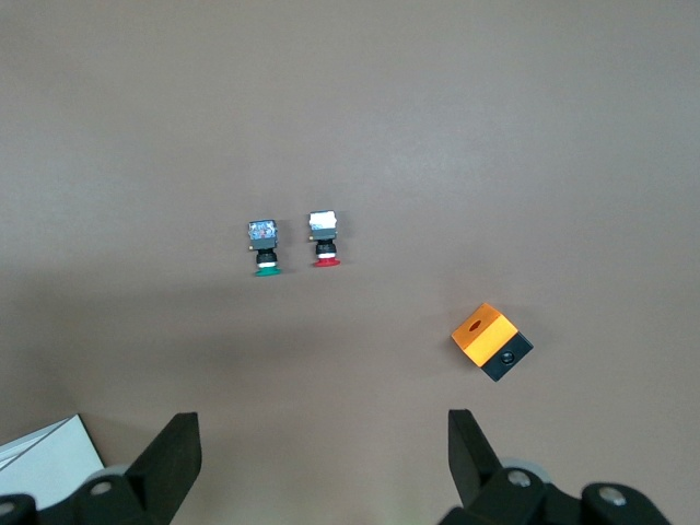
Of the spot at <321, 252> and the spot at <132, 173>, the spot at <321, 252> is higher.
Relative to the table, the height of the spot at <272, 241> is 2.4 centimetres.
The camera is 61.6 centimetres above the table.
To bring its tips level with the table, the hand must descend 46.2 centimetres.
